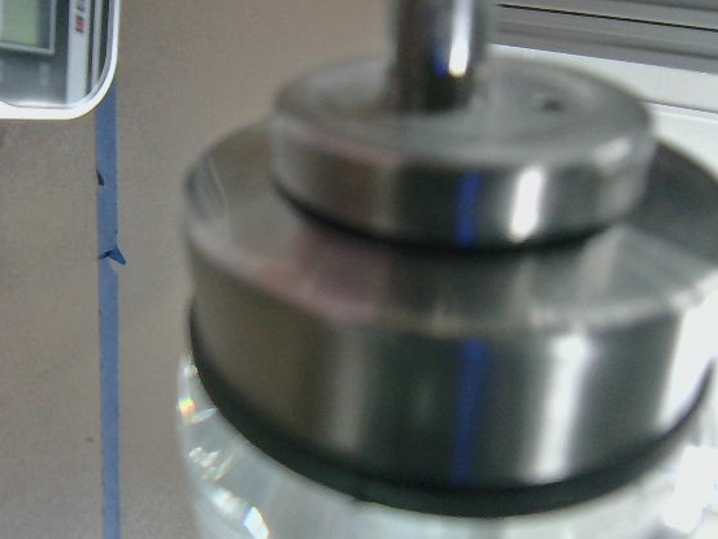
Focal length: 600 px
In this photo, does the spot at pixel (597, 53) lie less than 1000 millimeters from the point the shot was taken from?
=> Yes
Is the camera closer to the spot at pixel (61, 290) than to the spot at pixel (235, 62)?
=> Yes
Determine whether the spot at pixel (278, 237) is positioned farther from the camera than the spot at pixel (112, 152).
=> Yes
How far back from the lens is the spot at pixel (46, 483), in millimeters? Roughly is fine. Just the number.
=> 230
